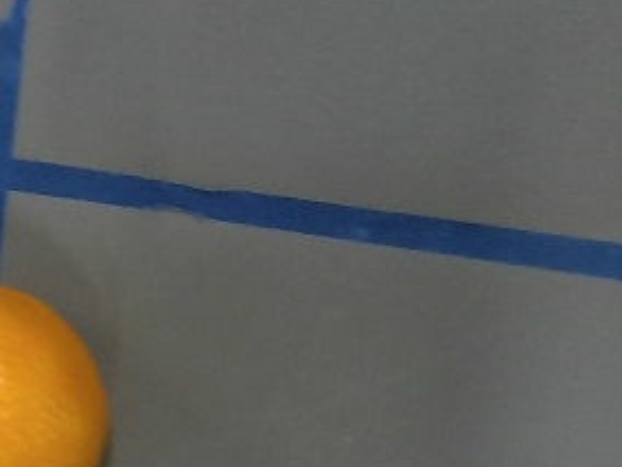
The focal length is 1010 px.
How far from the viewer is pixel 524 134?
27.4 cm

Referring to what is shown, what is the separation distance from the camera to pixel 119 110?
282mm

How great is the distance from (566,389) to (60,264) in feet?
0.467

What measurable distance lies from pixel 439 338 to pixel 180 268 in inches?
2.88

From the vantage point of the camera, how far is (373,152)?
0.910 feet

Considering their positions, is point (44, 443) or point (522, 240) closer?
point (44, 443)

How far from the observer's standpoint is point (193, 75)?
0.280 m

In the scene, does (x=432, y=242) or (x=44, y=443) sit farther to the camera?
(x=432, y=242)

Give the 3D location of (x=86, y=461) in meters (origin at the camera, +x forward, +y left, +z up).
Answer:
(0.267, 0.060, -0.061)

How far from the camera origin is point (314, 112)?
0.278 m

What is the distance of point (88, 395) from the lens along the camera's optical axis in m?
0.267

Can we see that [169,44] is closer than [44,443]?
No

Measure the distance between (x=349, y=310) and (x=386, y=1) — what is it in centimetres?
8.4

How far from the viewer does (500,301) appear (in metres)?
0.277

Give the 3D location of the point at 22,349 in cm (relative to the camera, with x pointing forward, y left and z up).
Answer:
(25.8, 7.5, -3.0)

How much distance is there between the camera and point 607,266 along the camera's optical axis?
10.77 inches

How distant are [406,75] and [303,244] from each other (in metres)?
0.053

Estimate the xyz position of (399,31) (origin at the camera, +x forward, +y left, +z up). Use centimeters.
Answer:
(27.6, -2.4, 5.4)

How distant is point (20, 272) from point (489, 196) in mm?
133

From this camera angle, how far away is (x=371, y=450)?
0.280 metres

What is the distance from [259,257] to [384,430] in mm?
58
